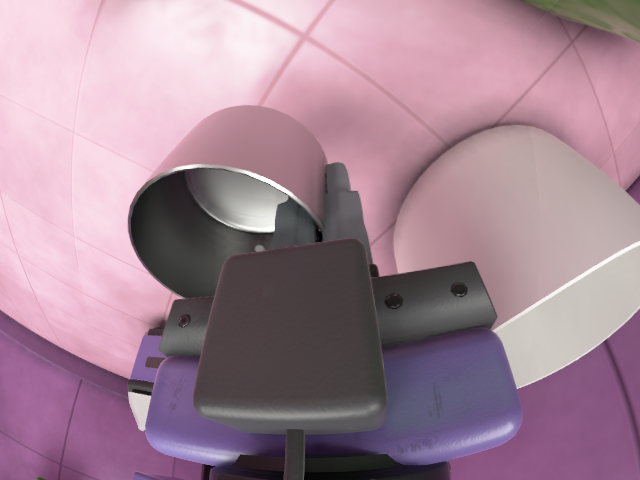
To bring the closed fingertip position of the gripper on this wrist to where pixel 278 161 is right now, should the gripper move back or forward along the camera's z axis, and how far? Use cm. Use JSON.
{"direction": "back", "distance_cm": 5.0}

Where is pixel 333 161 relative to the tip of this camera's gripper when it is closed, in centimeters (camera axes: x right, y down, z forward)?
(1.4, -5.6, 14.5)

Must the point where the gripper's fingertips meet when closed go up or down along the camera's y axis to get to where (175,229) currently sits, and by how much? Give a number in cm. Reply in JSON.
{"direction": "down", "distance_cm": 2.3}

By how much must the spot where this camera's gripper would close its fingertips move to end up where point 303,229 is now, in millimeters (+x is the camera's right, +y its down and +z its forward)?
(-8, 26, -45)

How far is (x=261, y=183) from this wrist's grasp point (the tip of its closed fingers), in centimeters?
4.6

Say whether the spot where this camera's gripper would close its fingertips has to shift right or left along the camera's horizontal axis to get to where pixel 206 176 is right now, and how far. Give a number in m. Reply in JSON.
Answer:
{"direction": "left", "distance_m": 0.077}

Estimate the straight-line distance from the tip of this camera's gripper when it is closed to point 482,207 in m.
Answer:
0.139

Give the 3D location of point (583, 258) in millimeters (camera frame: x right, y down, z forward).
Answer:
(161, 11, 118)

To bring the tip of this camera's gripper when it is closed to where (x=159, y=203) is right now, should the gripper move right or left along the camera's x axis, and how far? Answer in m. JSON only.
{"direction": "left", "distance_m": 0.092}

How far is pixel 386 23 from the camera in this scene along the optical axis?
196 mm

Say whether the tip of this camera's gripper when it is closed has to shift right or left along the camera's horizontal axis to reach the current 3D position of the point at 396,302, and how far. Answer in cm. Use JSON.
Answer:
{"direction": "right", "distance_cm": 1.8}

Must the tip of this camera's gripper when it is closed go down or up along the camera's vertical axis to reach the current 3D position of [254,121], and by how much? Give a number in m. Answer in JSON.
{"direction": "up", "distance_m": 0.026}

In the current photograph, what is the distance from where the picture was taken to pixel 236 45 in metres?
0.209

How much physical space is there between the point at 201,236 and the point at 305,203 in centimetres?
10.9

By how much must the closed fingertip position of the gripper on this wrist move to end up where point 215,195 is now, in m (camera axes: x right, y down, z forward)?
(-0.074, -0.001, 0.029)

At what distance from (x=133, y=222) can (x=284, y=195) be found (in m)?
0.100

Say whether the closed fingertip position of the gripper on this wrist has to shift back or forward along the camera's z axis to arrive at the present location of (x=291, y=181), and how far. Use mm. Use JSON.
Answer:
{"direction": "back", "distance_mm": 53}

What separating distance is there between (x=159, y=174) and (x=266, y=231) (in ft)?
0.390

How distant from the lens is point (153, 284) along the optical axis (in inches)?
17.96

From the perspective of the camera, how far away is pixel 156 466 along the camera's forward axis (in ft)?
2.808
